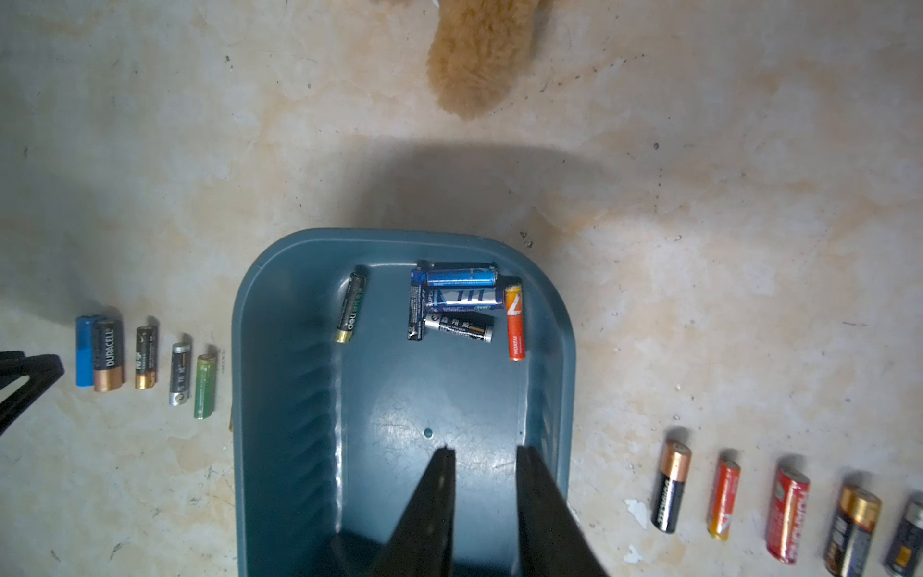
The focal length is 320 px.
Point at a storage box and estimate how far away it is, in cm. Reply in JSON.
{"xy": [279, 350], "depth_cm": 17.8}
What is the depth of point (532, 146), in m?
0.195
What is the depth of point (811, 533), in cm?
19.4
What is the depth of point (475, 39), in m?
0.156
